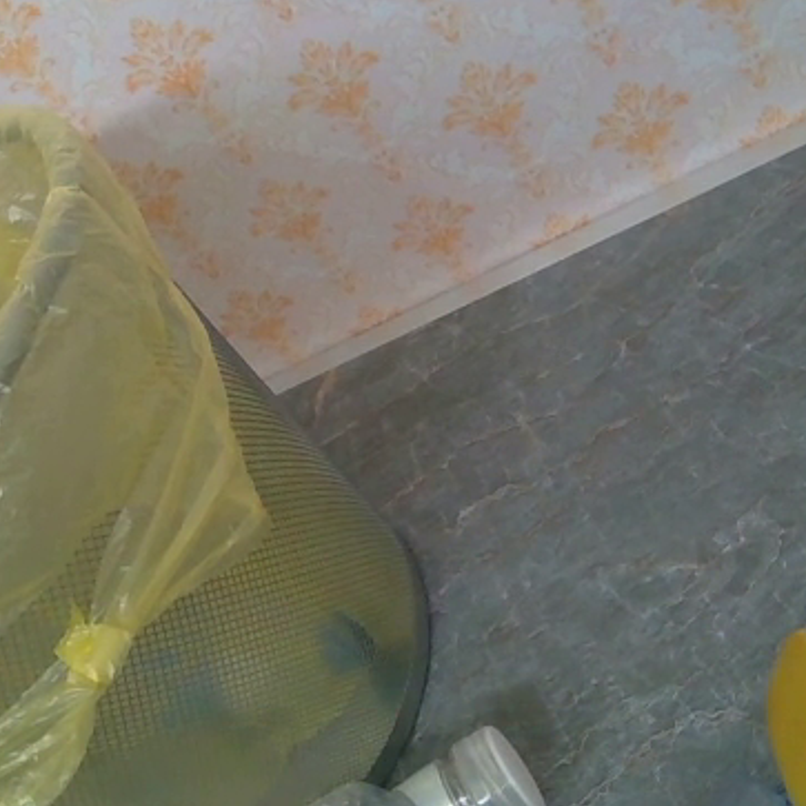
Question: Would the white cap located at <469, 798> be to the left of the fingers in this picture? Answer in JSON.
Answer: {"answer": false}

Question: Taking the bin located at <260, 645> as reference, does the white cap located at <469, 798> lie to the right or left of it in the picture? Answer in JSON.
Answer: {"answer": "right"}

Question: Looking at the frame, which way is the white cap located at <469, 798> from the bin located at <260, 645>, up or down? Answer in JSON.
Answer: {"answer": "down"}

